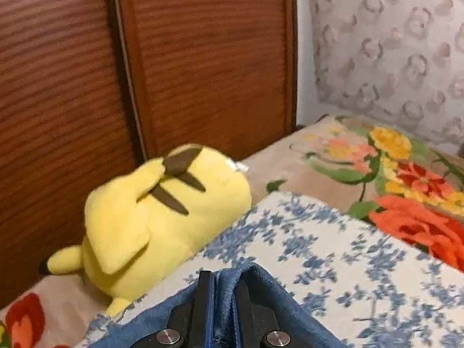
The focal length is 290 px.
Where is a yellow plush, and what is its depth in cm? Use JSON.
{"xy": [152, 217], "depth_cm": 54.6}
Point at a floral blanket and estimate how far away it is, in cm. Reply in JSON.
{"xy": [448, 207], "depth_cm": 75.7}
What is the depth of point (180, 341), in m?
0.075
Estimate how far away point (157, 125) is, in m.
0.759
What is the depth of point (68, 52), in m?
0.540
